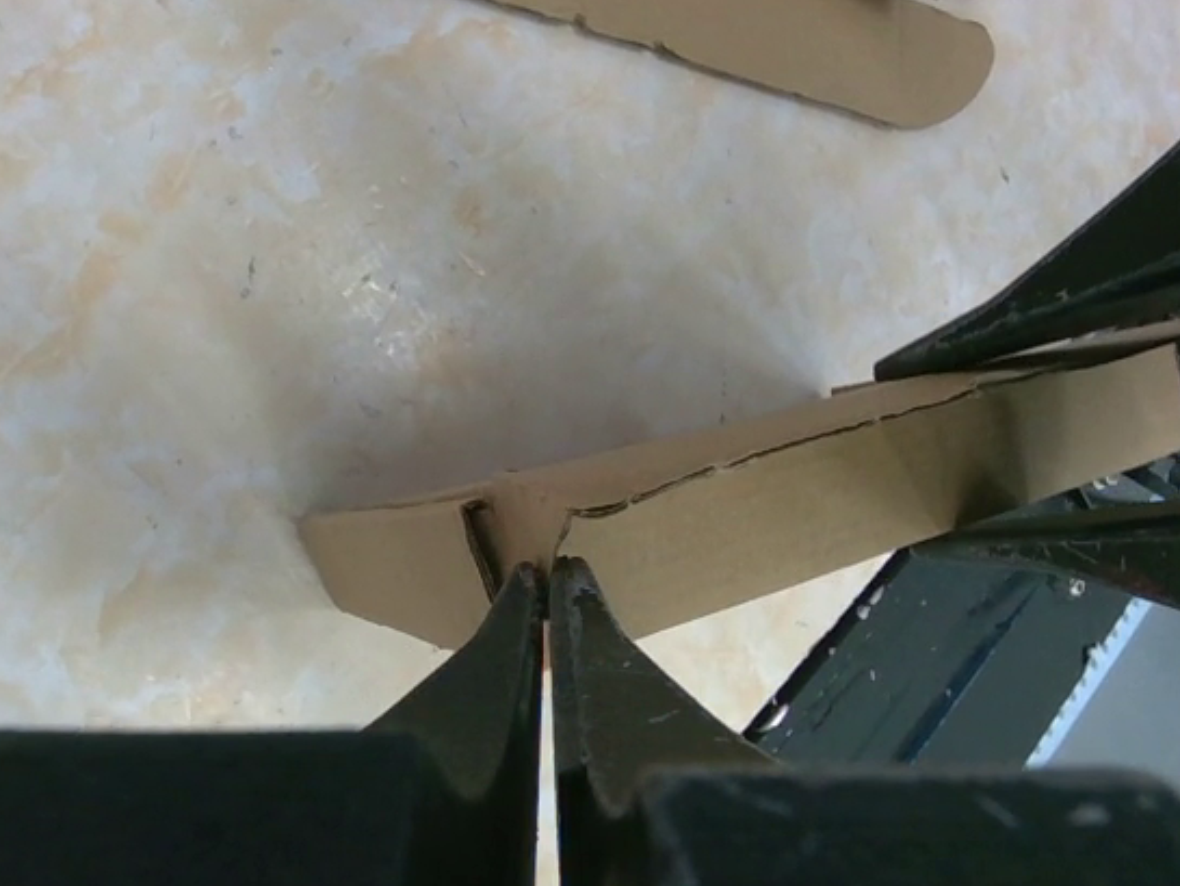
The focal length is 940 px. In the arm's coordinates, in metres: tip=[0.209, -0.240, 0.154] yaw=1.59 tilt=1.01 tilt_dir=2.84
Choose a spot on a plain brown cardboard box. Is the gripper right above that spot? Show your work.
Plain brown cardboard box: pixel (711, 514)
Going straight down, the gripper lands at: (433, 565)
Gap right in the picture ≈ 0.036 m
Gap up in the picture ≈ 0.010 m
Picture right, in the arm's axes = (cos(yaw), sin(yaw)) = (cos(1.59), sin(1.59)) = (-0.019, 1.000)
Picture up, in the arm's axes = (-sin(yaw), cos(yaw)) = (-1.000, -0.019)
Move = gap right × picture right + gap up × picture up = 0.036 × (-0.019, 1.000) + 0.010 × (-1.000, -0.019) = (-0.011, 0.036) m
Target = tip + move = (0.209, -0.240) + (-0.011, 0.036) = (0.198, -0.204) m
Distance to move = √((-0.011)² + 0.036²) = 0.038 m
Lined up (within 0.02 m)? 0.038 ≥ 0.02, so no
